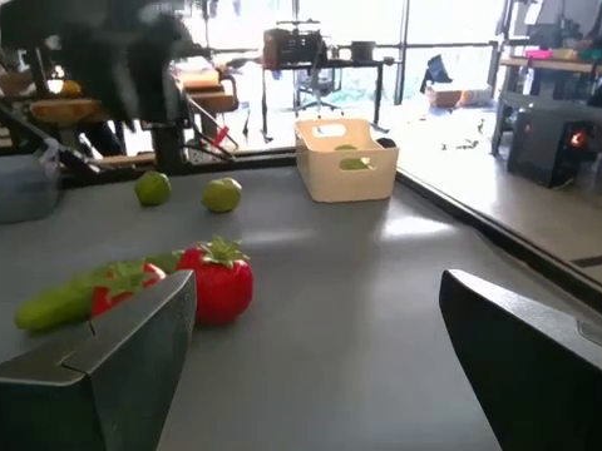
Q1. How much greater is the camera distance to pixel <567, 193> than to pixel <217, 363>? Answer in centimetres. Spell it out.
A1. two hundred fifty-three centimetres

